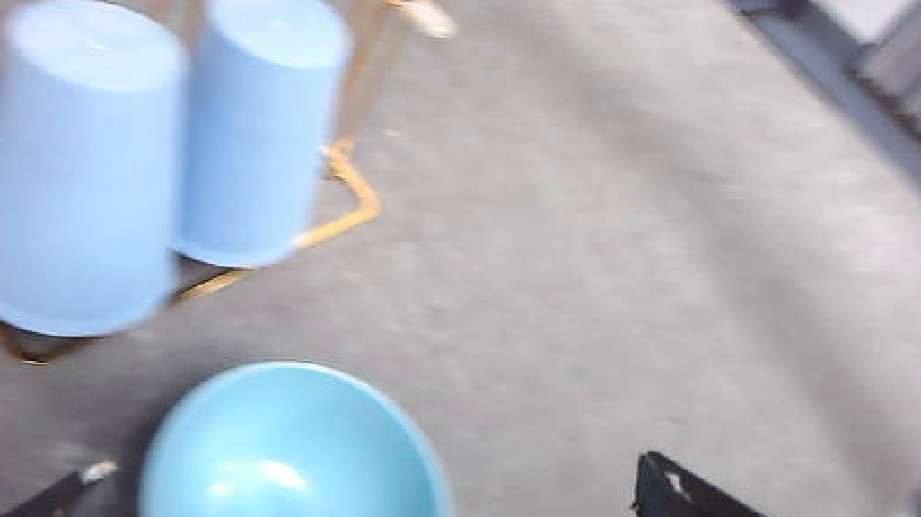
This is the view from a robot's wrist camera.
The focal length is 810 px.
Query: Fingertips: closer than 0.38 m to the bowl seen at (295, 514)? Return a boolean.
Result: True
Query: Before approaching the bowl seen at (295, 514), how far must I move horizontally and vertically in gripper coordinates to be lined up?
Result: Left: 0.036 m; down: 0.145 m
